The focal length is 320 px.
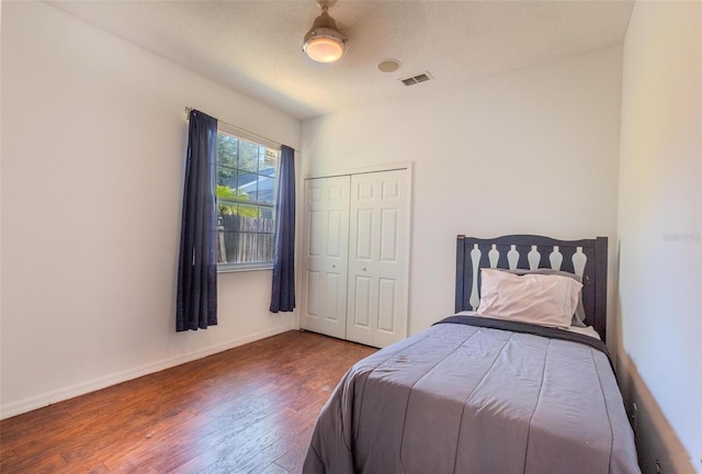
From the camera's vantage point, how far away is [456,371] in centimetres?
134

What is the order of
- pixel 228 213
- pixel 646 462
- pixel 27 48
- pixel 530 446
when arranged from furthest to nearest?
pixel 228 213 → pixel 27 48 → pixel 646 462 → pixel 530 446

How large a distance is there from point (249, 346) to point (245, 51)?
9.18ft

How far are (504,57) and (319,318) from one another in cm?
323

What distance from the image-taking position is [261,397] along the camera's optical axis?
2.28 meters

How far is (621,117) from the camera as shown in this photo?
2.31 metres

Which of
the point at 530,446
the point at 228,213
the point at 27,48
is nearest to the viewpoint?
the point at 530,446

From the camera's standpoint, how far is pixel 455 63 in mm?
2666

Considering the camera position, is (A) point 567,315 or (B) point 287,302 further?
(B) point 287,302

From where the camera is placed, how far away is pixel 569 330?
1.97m

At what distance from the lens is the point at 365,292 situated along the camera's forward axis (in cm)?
356

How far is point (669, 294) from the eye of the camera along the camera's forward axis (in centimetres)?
119

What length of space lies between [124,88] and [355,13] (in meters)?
1.88

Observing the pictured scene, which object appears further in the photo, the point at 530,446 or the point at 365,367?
the point at 365,367

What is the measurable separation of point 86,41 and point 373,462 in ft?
10.5

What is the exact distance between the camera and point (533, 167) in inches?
104

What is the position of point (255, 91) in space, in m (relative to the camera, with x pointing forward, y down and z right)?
(3.31, -1.51, -1.00)

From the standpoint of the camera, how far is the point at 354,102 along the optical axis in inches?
139

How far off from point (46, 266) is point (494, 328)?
2979mm

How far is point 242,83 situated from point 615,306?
145 inches

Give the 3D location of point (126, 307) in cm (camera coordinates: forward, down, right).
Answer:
(254, 56, -179)

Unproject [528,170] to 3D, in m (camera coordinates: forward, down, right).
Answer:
(2.68, -0.56, 1.49)

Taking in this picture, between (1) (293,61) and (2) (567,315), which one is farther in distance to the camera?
(1) (293,61)
